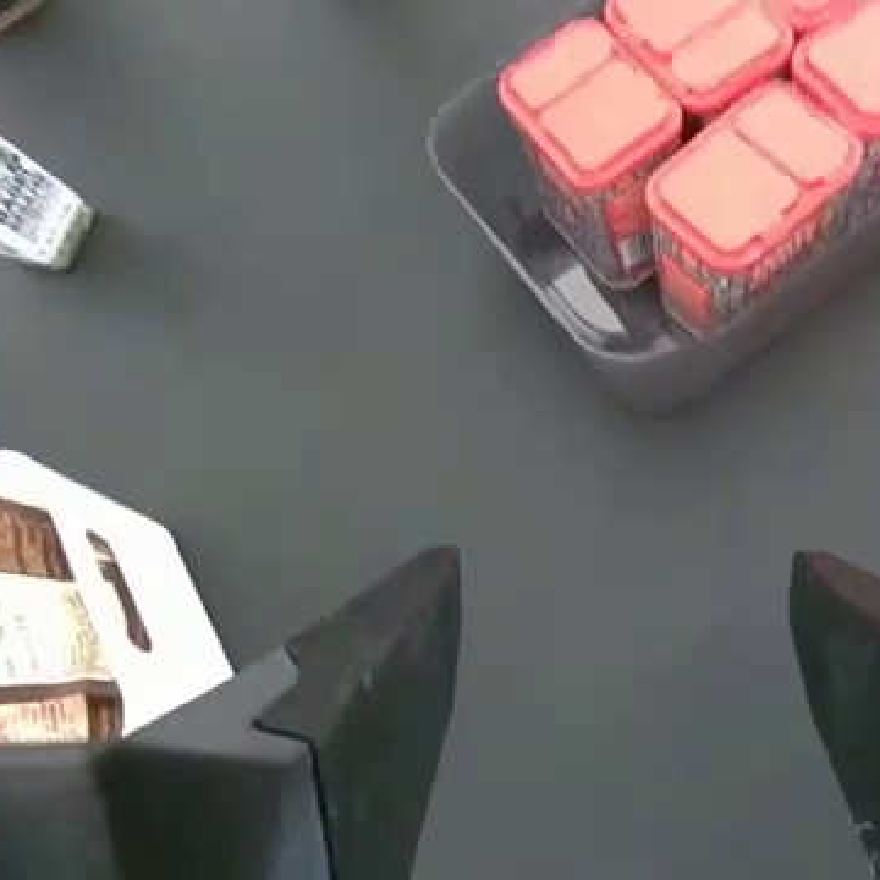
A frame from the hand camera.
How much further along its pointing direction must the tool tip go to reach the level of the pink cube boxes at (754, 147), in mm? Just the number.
189
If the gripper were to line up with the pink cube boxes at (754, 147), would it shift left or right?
right
